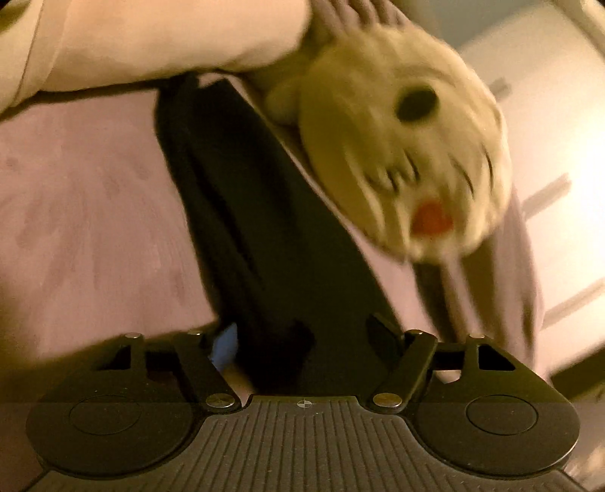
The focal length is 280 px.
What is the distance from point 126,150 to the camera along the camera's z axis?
0.123 meters

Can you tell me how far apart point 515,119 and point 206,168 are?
2.207 m

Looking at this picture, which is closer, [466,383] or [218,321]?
[466,383]

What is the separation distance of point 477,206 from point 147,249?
1.105 ft

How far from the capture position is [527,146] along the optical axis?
1408mm

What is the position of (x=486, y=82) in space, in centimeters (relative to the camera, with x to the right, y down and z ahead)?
(135.5, -128.3, 148.5)

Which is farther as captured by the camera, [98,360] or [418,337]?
[418,337]

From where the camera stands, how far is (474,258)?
1.238 ft

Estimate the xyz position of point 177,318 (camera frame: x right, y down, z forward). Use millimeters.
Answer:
(-57, 29, 113)

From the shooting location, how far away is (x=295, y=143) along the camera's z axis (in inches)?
11.31

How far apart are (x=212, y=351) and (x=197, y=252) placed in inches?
2.34

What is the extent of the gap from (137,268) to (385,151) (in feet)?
0.832

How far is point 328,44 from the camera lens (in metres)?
0.257

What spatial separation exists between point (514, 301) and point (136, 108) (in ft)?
1.721

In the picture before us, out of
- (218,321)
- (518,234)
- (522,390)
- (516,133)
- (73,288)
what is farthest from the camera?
(516,133)

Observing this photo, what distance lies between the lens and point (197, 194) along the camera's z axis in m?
0.147

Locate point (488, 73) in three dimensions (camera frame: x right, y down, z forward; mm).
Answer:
(1380, -1361, 1458)

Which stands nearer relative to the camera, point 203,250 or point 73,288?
point 73,288

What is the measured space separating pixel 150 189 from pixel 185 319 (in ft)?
0.229

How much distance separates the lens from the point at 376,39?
227 millimetres

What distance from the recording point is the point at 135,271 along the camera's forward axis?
0.348 ft

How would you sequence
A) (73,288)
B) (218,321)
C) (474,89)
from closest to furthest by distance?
(73,288)
(218,321)
(474,89)

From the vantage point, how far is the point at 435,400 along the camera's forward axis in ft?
0.188
